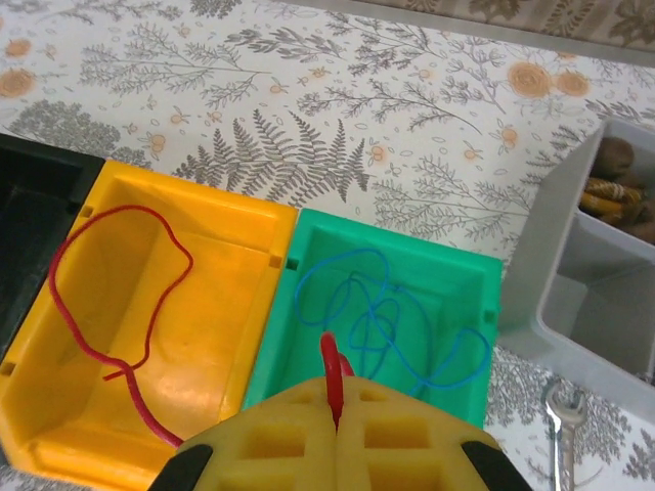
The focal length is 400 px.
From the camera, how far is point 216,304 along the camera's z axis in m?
0.287

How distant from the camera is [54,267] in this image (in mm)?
210

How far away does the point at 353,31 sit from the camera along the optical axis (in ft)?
1.235

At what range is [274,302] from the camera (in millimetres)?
214

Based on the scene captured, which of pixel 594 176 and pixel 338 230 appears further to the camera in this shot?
pixel 594 176

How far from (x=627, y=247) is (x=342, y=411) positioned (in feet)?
0.804

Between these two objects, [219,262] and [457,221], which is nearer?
[219,262]

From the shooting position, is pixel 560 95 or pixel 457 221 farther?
pixel 560 95

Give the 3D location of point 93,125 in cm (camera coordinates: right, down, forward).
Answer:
(-20.0, -10.1, 33.3)

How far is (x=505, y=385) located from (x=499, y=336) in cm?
3.9

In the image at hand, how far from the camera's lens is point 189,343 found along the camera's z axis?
0.278 metres

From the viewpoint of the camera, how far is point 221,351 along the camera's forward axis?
27.7 cm

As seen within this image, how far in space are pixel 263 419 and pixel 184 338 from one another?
228 mm

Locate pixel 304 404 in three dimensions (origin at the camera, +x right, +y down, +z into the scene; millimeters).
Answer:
(-5, 31, 78)

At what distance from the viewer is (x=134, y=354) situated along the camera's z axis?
27.3 cm

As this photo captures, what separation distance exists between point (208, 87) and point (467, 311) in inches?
11.13

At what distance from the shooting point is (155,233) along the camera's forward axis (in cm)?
29.6
